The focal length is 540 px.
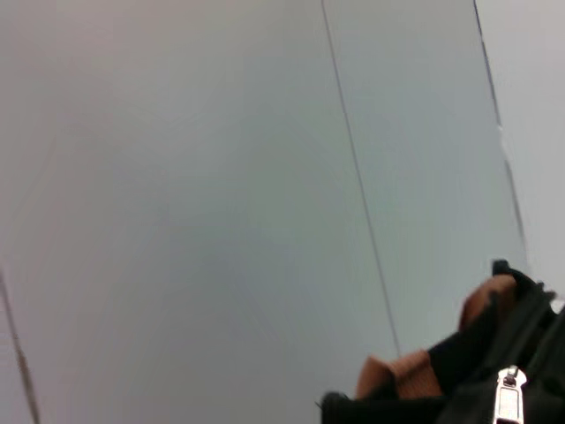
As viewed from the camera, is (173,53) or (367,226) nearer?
(173,53)

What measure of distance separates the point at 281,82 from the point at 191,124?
136 mm

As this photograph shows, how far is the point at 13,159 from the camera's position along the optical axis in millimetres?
408

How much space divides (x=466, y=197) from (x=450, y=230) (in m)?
0.074

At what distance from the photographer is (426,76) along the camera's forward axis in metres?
0.803

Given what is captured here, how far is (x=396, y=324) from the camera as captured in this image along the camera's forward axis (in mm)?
691

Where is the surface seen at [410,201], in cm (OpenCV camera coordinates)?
(18.4, -1.7, 74.4)

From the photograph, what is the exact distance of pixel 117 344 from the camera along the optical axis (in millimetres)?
447

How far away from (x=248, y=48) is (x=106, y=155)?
208 millimetres

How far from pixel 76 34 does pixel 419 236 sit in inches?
19.87

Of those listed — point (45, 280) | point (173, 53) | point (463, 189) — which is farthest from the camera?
point (463, 189)

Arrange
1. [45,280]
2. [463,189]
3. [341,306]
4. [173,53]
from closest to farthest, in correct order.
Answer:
[45,280] → [173,53] → [341,306] → [463,189]

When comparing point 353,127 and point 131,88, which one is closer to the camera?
point 131,88

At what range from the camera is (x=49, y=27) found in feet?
1.430

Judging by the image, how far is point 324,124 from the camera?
0.644 meters

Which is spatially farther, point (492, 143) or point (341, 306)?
point (492, 143)

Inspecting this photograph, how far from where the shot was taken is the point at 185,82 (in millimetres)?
519

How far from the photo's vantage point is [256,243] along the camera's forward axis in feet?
1.822

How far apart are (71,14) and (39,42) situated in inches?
1.58

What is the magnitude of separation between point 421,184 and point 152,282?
1.452 feet

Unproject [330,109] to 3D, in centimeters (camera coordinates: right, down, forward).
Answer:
(6.6, -12.8, 65.4)

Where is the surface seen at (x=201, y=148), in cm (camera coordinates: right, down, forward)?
(-7.3, -6.4, 52.3)

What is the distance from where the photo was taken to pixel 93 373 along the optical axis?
0.431 meters
